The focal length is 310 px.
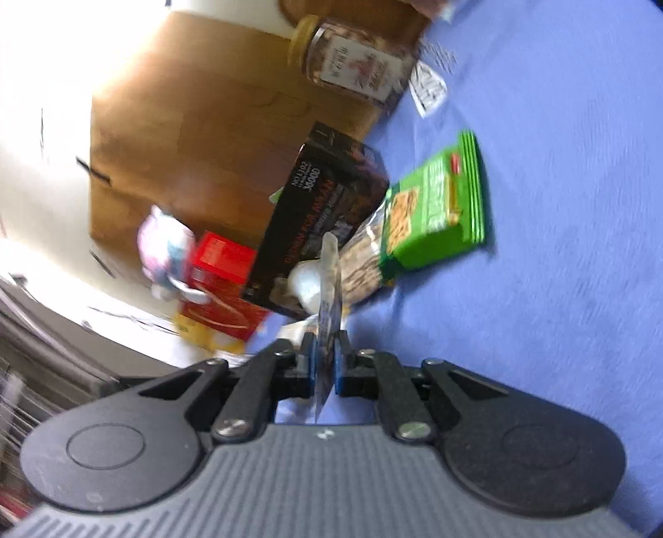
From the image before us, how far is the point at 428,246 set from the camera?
0.150m

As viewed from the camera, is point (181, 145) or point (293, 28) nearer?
point (293, 28)

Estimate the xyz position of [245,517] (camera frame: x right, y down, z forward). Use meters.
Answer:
(-0.011, 0.037, 0.033)

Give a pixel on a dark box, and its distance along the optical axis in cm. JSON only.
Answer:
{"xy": [318, 214], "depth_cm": 28.6}

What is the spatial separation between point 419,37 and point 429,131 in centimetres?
26.1

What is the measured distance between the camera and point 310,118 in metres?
0.467

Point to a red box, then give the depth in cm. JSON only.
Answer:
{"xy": [221, 280], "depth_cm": 58.1}

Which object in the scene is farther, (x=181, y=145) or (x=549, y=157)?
(x=181, y=145)

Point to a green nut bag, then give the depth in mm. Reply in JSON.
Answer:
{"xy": [435, 207], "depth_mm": 147}

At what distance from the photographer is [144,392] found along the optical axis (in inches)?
2.58

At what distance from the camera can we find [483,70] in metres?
0.154

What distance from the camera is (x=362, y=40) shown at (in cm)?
29.4

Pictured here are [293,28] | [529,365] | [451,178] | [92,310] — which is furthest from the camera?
[92,310]

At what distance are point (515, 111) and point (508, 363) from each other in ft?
0.400

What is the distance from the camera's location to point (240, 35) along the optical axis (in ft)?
1.185

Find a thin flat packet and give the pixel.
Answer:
(329, 285)

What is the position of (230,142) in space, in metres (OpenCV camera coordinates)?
(-0.163, -0.218, 0.501)

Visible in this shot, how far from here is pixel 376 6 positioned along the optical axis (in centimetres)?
31.7

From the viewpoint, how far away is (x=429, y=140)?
0.652ft

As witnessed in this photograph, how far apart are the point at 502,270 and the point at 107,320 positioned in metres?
1.091

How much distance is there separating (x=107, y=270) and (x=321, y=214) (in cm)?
83.9
